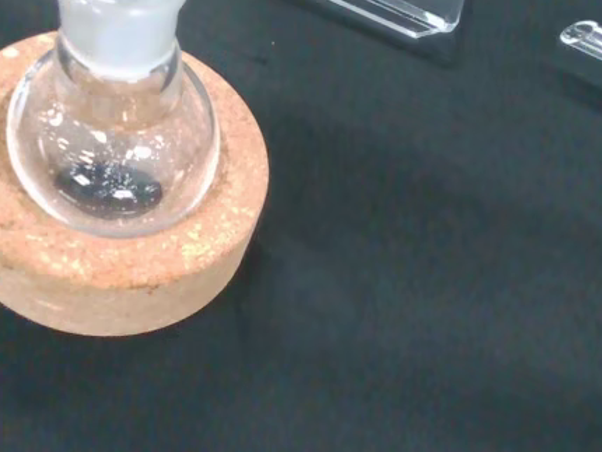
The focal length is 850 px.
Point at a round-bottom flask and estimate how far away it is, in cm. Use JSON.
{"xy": [111, 119], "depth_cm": 19.3}
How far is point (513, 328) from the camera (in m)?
0.27
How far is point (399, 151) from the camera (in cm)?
28.4
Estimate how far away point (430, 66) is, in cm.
30.9
